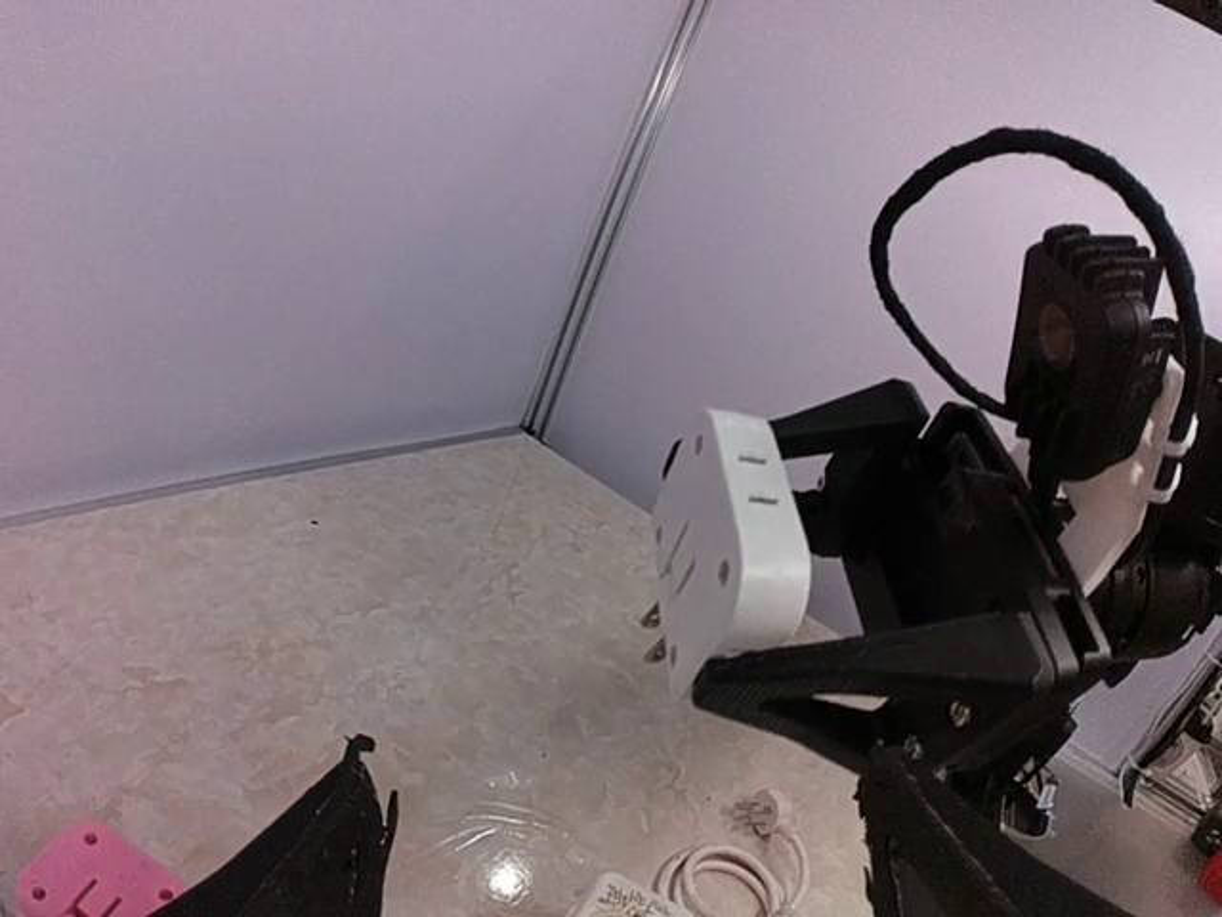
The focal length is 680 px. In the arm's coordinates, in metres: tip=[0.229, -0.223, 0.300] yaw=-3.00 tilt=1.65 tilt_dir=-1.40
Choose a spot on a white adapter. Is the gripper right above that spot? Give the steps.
White adapter: at (728, 526)
Where the gripper would land: below the picture
Offset right in the picture ≈ 0.015 m
Offset up in the picture ≈ 0.052 m
Picture right, in the arm's axes = (cos(yaw), sin(yaw)) = (cos(-3.00), sin(-3.00)) = (-0.990, -0.141)
Picture up, in the arm's axes = (-sin(yaw), cos(yaw)) = (0.141, -0.990)
Move = offset right × picture right + offset up × picture up = 0.015 × (-0.990, -0.141) + 0.052 × (0.141, -0.990) = (-0.008, -0.054) m
Goal = tip + move = (0.229, -0.223) + (-0.008, -0.054) = (0.221, -0.277) m
Length of the move = √((-0.008)² + (-0.054)²) = 0.055 m
Lined up (within 0.02 m)? 0.055 ≥ 0.02, so no
